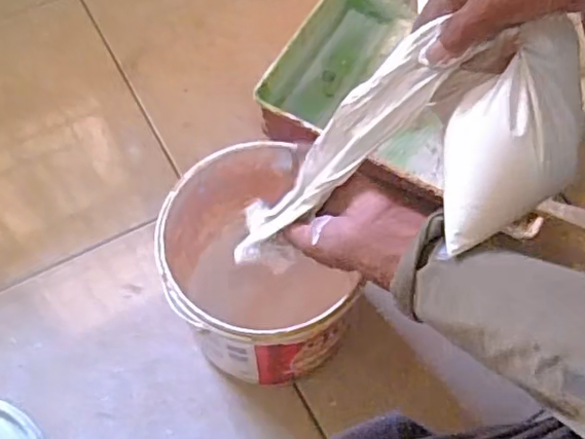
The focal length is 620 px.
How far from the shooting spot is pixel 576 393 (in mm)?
321

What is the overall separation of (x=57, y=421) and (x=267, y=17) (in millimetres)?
583

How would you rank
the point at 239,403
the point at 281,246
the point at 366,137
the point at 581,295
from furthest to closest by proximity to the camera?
the point at 239,403 → the point at 281,246 → the point at 366,137 → the point at 581,295

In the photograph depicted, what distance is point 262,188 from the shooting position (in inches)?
24.25

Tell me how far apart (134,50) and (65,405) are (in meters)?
0.47

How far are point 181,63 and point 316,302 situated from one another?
382mm

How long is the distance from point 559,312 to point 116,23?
0.76m

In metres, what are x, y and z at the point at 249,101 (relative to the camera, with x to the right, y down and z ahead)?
(-0.056, -0.155, 0.810)

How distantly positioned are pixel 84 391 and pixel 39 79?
0.43 m

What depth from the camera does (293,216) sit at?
1.661ft

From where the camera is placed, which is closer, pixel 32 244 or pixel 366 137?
pixel 366 137

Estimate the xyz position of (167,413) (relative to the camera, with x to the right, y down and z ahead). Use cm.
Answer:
(-12.6, 19.5, 63.0)

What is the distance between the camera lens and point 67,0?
0.93 meters

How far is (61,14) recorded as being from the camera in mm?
912

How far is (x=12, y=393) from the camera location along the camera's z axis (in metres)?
0.64

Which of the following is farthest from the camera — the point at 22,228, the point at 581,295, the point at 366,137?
the point at 22,228

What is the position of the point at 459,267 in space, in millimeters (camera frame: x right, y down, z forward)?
(104, 30, 383)

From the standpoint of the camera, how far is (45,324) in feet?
2.21

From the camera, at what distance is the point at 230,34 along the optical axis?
33.86 inches

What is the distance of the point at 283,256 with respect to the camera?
1.819 feet

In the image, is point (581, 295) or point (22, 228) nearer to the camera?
point (581, 295)

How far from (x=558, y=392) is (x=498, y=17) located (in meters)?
0.21

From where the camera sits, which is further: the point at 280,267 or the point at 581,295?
the point at 280,267
